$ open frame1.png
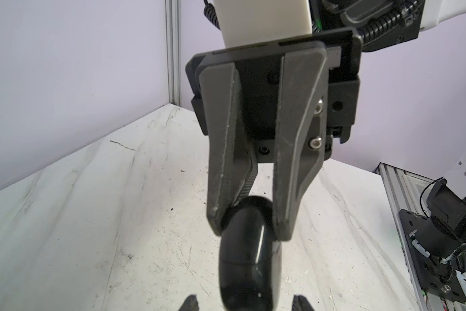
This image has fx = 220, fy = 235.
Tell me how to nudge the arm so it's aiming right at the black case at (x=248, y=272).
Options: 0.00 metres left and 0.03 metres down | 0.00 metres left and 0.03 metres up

0.00 metres left and 0.03 metres up

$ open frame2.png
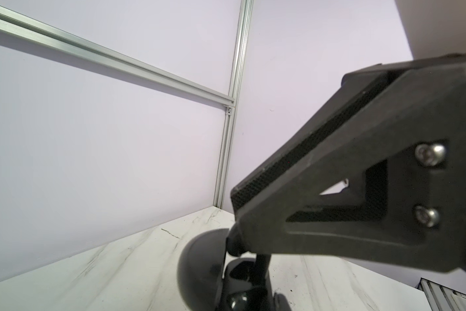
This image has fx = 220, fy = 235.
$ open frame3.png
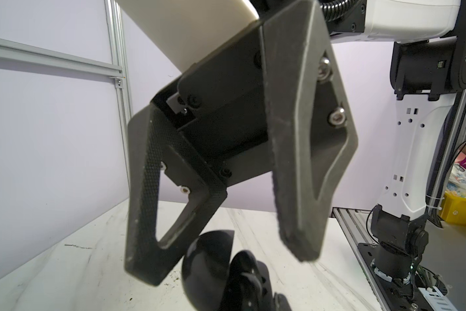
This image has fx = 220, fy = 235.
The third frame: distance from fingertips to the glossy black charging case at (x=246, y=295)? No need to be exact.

0.02 metres

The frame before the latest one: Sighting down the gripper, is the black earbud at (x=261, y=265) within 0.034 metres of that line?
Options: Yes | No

Yes

